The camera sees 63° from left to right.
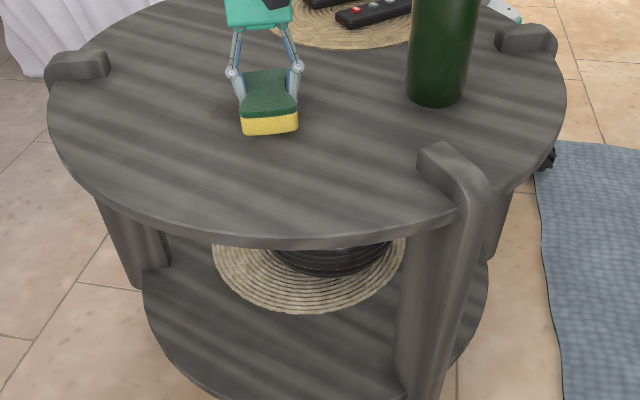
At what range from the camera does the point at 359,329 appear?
862 mm

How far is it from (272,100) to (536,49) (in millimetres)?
400

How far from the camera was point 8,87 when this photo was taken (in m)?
1.758

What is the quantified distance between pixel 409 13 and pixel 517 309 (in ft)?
2.034

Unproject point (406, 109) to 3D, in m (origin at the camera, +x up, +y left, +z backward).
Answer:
(0.110, -0.105, -0.629)

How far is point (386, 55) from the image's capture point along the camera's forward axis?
28.89 inches

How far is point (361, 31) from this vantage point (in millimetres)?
785

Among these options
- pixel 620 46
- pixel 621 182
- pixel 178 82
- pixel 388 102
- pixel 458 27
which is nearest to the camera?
pixel 458 27

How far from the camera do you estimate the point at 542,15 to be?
2.097 metres

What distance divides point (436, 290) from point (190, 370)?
1.426ft

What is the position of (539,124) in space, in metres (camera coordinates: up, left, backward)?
(0.087, -0.254, -0.599)

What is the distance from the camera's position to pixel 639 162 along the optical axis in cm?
137.3

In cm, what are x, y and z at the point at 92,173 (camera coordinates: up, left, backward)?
(2.8, 24.2, -55.0)

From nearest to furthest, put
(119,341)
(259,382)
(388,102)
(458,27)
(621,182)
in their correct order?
(458,27) → (388,102) → (259,382) → (119,341) → (621,182)

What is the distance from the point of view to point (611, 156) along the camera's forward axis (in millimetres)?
1392

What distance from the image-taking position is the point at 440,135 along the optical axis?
0.587m

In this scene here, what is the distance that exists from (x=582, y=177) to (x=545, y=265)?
0.353 meters

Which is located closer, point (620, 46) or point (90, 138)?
point (90, 138)

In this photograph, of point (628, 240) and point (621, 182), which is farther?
point (621, 182)

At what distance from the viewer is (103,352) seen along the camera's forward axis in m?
0.994

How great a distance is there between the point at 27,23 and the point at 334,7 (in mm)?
1318

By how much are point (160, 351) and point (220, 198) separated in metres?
0.596

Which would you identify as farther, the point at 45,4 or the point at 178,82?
the point at 45,4
